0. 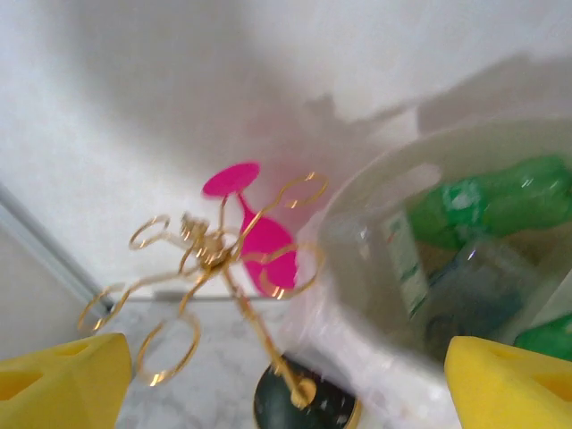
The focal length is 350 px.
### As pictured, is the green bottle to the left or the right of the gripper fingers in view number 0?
right

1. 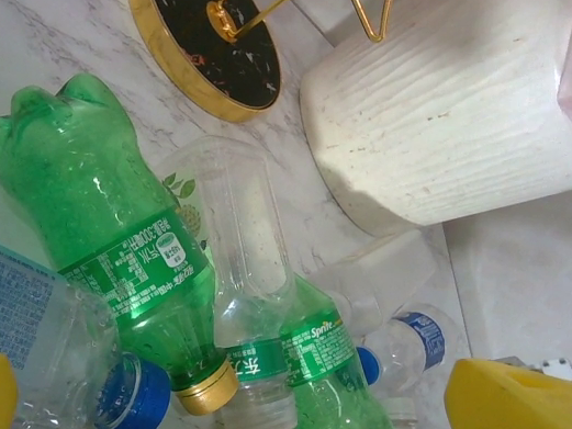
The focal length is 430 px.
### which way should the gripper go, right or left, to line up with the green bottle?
left

